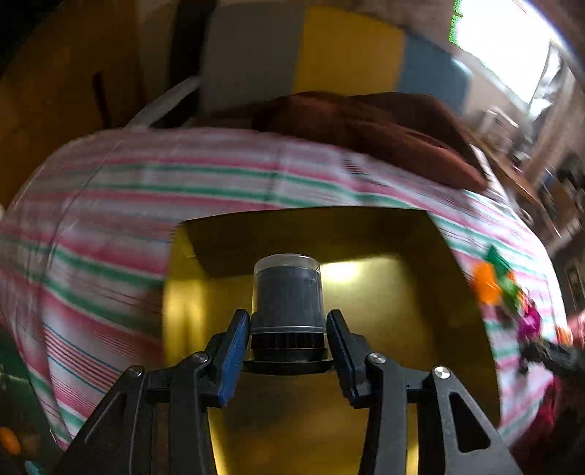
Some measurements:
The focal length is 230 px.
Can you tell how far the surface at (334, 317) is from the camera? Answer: About 4.2 in
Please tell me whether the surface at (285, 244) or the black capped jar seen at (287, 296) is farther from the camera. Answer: The surface at (285, 244)
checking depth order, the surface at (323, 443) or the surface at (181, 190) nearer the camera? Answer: The surface at (323, 443)
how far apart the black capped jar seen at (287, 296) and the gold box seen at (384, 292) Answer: About 6.1 in
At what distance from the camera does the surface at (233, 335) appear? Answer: About 3.6 in
